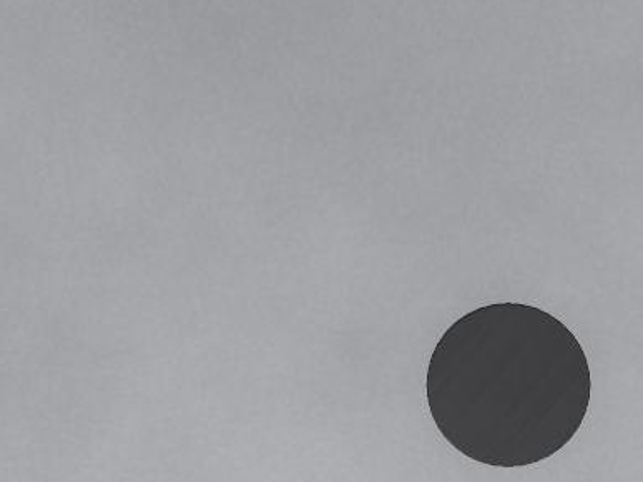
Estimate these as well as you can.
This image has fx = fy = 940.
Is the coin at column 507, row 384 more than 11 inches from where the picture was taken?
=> no
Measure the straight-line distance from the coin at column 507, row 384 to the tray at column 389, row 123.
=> 1.7 inches
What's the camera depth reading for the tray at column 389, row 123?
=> 5.5 inches
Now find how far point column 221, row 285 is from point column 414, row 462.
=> 1.5 inches
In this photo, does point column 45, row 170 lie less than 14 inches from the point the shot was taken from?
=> yes
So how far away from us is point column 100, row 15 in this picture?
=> 5.7 inches
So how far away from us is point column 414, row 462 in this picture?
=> 5.5 inches
